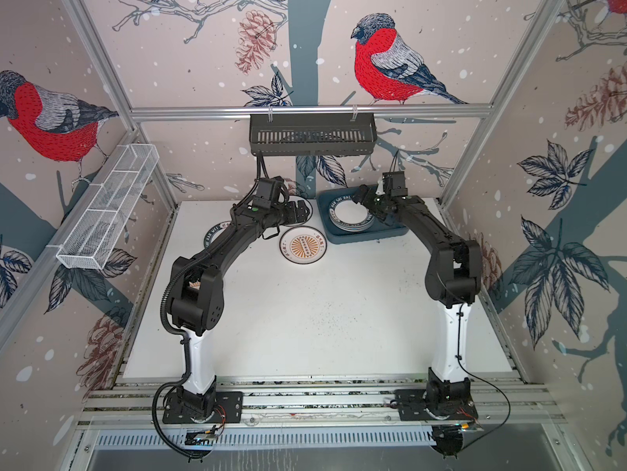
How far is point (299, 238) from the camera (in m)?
1.10
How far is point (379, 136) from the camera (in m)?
1.04
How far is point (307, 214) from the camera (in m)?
0.87
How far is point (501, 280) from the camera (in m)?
0.93
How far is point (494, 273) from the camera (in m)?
0.96
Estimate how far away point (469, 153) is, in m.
1.06
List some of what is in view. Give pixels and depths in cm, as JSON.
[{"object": "orange sunburst plate back", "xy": [299, 245], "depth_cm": 107.9}, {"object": "teal plastic bin", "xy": [379, 230], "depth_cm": 107.9}, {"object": "black hanging wire basket", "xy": [356, 134], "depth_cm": 95.1}]
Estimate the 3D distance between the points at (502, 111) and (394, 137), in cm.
33.5
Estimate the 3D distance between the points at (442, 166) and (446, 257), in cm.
69.1
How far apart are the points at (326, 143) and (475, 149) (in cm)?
54.1
